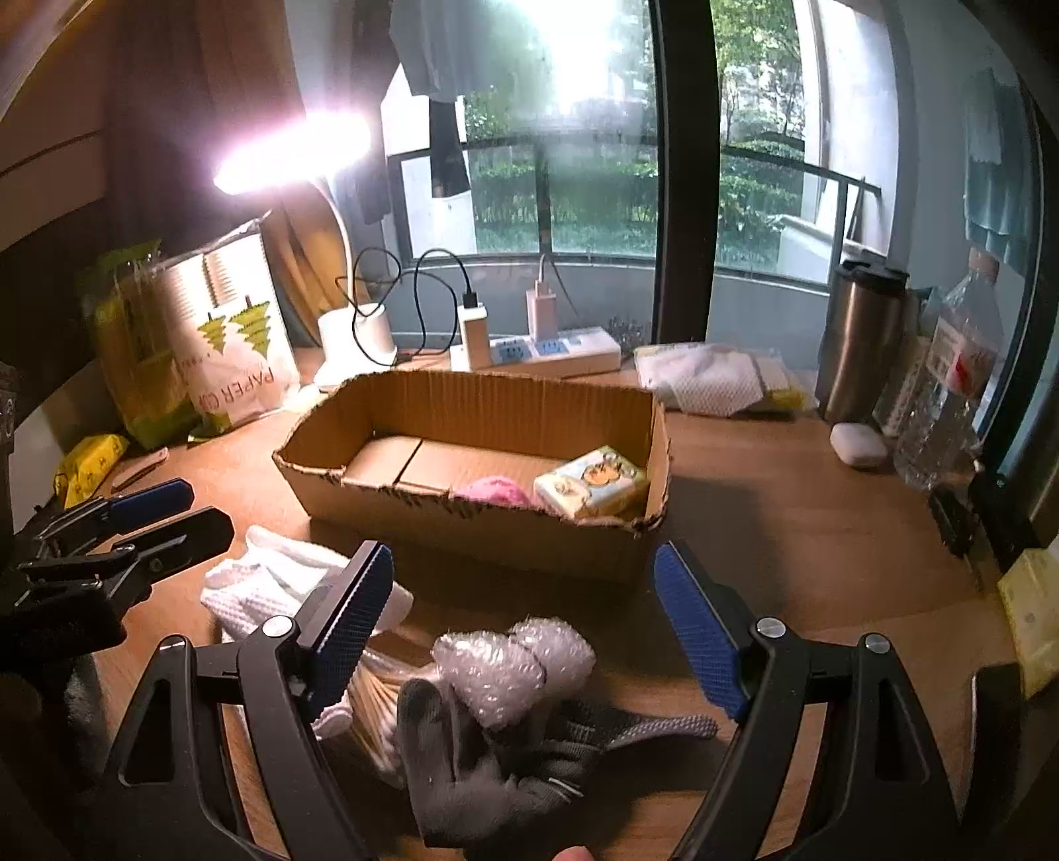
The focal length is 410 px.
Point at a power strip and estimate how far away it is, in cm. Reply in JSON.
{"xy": [579, 351], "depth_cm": 43.9}
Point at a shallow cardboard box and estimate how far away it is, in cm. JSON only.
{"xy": [380, 455], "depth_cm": 34.2}
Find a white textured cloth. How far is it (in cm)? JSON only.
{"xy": [266, 584], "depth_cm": 18.2}
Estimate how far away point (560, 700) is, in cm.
16.0
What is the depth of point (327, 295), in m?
0.492
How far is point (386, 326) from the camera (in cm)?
48.1
